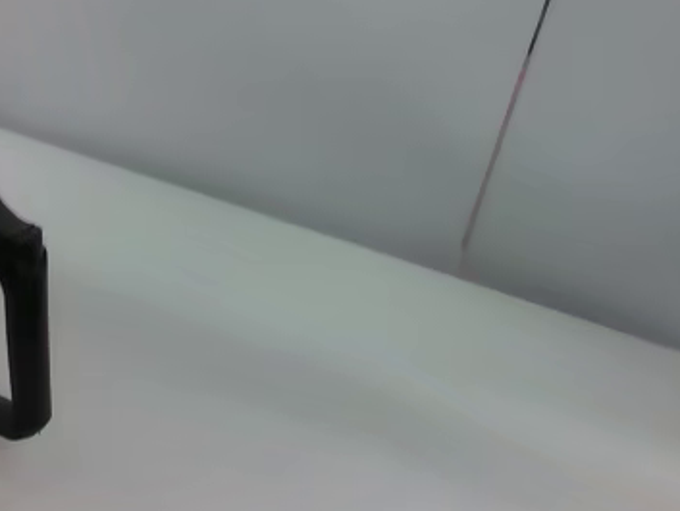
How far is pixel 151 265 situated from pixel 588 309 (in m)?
0.335

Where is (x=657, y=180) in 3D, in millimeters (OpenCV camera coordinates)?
(220, -53, 839)

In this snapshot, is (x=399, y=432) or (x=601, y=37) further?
(x=601, y=37)

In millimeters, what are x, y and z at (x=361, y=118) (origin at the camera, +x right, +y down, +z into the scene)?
(16, -100, 857)

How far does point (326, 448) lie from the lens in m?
0.597

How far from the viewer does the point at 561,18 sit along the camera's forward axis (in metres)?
0.813

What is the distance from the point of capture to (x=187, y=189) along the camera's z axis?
34.11 inches

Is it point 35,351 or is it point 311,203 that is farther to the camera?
point 311,203

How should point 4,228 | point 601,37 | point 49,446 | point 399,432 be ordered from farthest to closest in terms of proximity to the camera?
point 601,37 > point 399,432 > point 49,446 > point 4,228

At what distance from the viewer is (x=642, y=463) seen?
682 millimetres

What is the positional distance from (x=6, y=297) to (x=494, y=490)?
0.893 ft

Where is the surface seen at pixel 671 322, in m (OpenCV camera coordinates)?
(0.237, 0.048, 0.873)

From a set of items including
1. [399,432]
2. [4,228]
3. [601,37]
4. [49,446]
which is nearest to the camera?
[4,228]

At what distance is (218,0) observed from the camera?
0.840m

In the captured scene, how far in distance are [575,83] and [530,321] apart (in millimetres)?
167

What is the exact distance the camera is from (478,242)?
87.6 centimetres

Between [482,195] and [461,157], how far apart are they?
0.033 m

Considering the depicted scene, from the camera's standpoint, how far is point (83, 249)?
725 millimetres

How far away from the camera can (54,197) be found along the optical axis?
0.787 meters

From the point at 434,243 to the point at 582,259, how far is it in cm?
10.6

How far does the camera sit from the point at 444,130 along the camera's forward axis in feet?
2.794

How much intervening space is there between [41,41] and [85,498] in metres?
0.464

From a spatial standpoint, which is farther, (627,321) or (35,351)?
(627,321)
